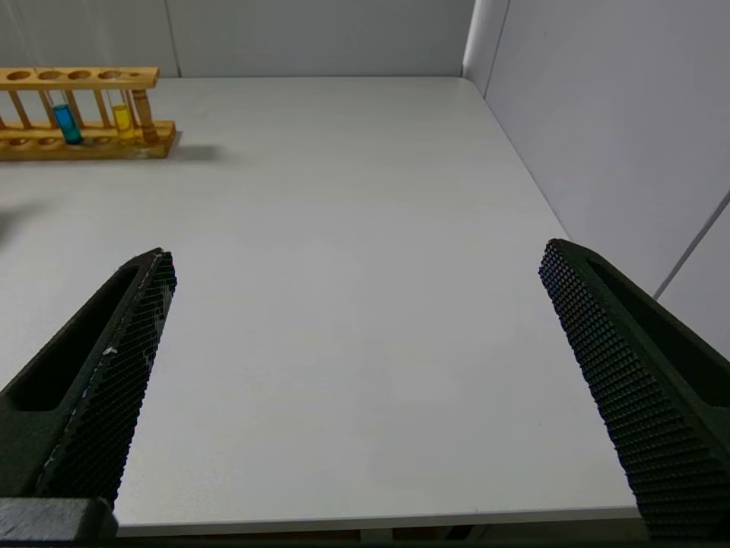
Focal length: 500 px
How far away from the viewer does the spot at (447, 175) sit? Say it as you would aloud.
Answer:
Twenty-one inches
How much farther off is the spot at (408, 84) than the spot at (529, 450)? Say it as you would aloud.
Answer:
Sixteen inches
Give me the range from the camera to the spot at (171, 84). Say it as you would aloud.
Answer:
Twenty-six inches
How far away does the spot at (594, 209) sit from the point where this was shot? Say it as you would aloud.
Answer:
Seventeen inches
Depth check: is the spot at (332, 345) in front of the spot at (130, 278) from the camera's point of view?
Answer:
No
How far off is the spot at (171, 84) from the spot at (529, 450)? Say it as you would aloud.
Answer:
Twenty-five inches
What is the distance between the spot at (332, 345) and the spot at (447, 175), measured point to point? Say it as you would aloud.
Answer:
Eleven inches
